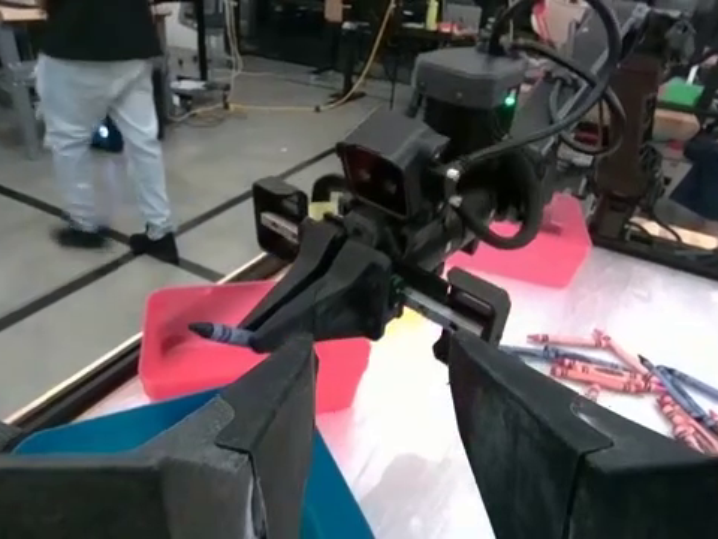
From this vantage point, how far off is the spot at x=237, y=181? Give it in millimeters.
Around 2766 millimeters
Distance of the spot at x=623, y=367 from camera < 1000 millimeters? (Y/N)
Y
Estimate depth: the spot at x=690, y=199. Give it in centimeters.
Around 232.6 centimeters
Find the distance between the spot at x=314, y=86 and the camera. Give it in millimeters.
Around 4706 millimeters
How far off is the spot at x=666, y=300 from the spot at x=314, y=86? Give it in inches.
Around 177.8 inches
